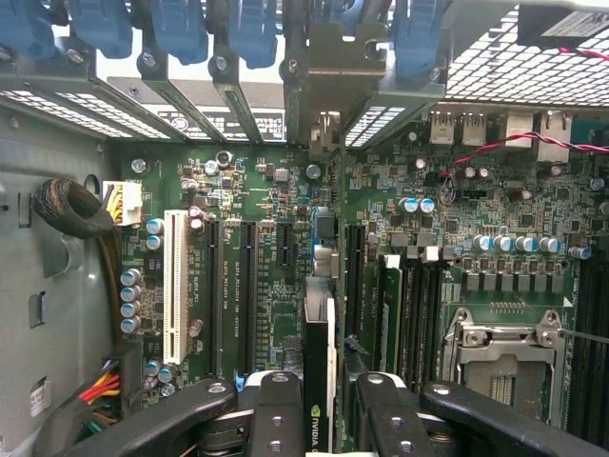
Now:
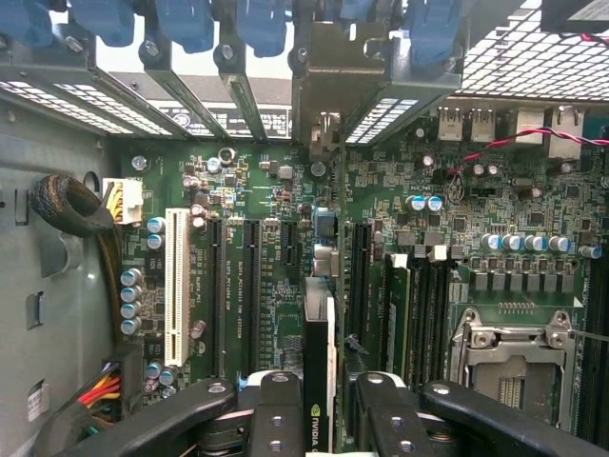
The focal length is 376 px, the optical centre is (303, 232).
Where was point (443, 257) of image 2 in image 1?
[435, 258]
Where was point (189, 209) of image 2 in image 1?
[187, 211]
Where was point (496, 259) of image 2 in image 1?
[487, 260]
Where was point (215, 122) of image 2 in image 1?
[212, 126]
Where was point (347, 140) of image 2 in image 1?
[344, 142]
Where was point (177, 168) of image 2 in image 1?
[175, 170]
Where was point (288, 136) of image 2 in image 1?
[284, 139]
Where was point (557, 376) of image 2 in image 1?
[547, 374]
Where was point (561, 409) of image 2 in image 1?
[551, 407]
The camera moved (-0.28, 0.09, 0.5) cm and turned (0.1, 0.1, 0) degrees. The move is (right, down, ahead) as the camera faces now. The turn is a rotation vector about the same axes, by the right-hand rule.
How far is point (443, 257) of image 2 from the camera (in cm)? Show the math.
Same point in image 1: (435, 258)
Lens distortion: small
With the camera's turn undone = (435, 258) rotated by (-0.1, -0.1, 0) degrees = (434, 259)
Parallax in x = 434 - 443 = -9 px, too small to triangulate
Depth by eye ≈ 19.9 cm
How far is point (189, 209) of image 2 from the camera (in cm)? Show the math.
Same point in image 1: (187, 211)
Lens distortion: small
With the camera's turn undone = (187, 211) rotated by (-0.1, -0.1, 0) degrees = (186, 212)
Parallax in x = 186 - 189 = -3 px, too small to triangulate
Depth by eye ≈ 20.6 cm
